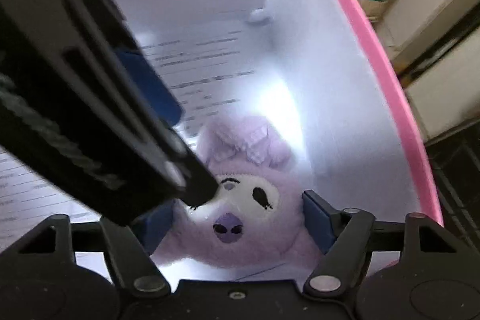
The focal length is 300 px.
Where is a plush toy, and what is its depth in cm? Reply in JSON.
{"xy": [253, 220], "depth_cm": 12.9}
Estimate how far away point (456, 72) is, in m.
0.702
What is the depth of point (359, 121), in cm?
15.6
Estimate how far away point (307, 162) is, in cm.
21.8
